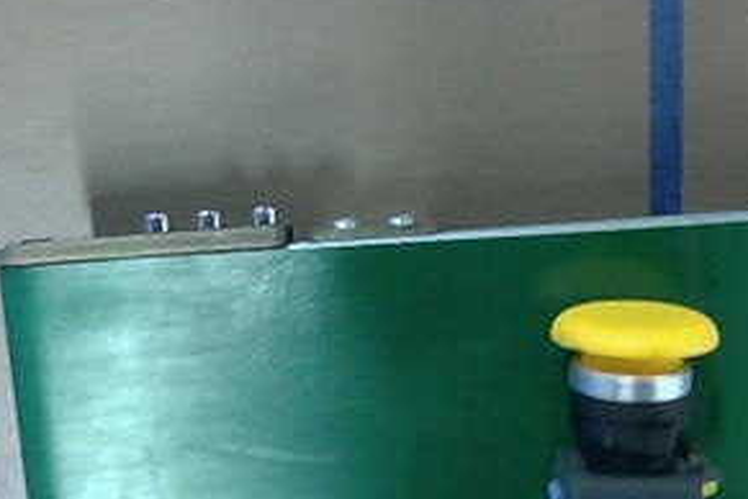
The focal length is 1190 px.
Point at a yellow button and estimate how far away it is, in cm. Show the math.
Pixel: (618, 335)
Opposite edges: (551, 338), (718, 338)
Size in the image = 718 - 551 = 167 px
Actual size ≈ 4.1 cm
Distance from the camera = focal length × actual size / size in the image = 1190 × 4.1 / 167 = 29.2 cm
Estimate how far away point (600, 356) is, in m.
0.302
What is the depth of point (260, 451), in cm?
32.2
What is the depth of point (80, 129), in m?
0.377
